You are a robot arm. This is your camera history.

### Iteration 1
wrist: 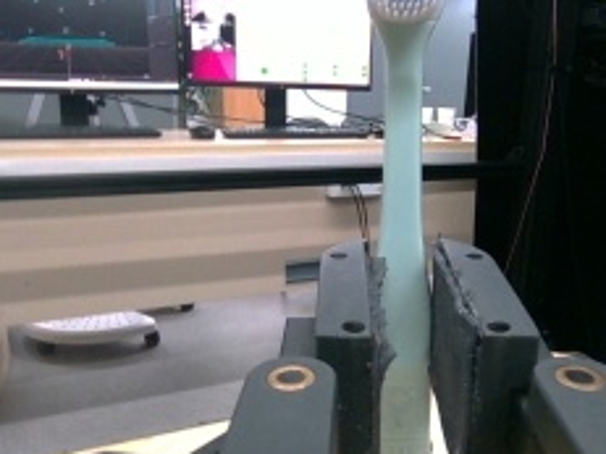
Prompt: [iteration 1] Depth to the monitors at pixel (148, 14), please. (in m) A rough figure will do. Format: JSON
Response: {"estimate_m": 1.8}

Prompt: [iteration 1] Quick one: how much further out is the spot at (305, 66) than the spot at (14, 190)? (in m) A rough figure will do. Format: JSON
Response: {"estimate_m": 0.8}


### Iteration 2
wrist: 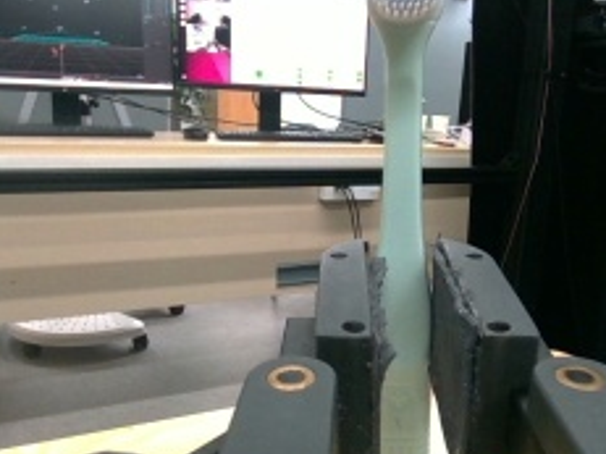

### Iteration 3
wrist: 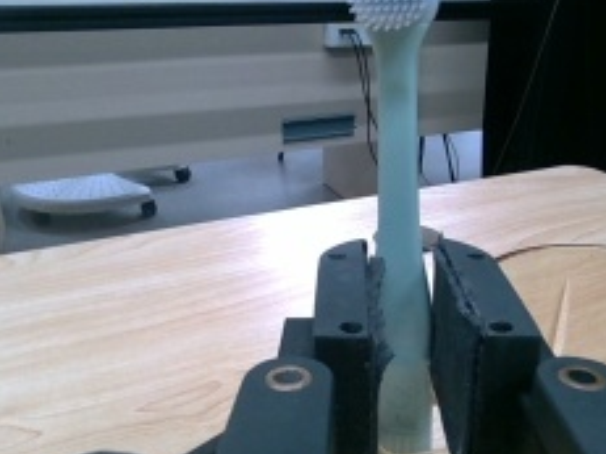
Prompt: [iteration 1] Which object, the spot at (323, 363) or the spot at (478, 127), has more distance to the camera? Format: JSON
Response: {"estimate": "spot at (478, 127)"}

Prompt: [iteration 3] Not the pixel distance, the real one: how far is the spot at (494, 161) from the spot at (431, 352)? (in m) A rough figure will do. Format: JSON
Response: {"estimate_m": 1.5}

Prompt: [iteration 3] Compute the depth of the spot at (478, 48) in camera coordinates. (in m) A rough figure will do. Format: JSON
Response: {"estimate_m": 1.6}

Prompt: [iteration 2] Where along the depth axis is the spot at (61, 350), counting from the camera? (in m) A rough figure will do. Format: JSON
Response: {"estimate_m": 2.0}

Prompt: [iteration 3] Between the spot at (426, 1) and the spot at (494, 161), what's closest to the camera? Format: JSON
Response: {"estimate": "spot at (426, 1)"}

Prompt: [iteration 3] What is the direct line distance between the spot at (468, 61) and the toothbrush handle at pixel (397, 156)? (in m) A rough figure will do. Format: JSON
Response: {"estimate_m": 1.7}

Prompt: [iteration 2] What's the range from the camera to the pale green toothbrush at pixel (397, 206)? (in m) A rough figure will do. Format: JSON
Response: {"estimate_m": 0.1}

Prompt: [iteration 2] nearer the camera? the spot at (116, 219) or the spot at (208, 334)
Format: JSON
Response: {"estimate": "spot at (116, 219)"}

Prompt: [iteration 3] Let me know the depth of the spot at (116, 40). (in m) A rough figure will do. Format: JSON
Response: {"estimate_m": 1.3}

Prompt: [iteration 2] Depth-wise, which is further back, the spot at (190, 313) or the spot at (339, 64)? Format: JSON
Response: {"estimate": "spot at (190, 313)"}

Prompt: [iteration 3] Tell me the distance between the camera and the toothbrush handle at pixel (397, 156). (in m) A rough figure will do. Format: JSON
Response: {"estimate_m": 0.1}

